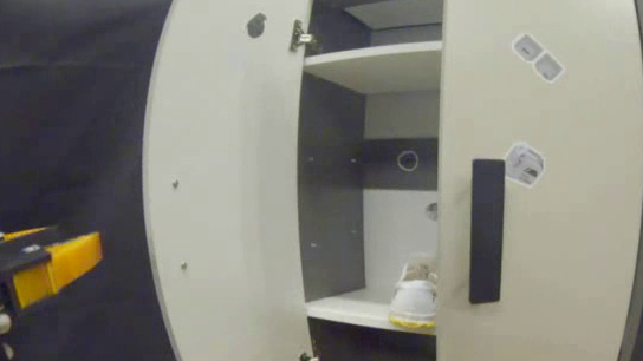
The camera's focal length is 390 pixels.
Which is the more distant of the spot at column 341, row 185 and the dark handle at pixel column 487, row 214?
the spot at column 341, row 185
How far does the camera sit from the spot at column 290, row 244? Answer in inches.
approx. 22.8 inches
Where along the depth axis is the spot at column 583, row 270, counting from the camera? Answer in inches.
approx. 13.7 inches
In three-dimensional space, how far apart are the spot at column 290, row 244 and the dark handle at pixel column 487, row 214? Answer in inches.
approx. 13.0 inches
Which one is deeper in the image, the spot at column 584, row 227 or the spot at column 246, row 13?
the spot at column 246, row 13
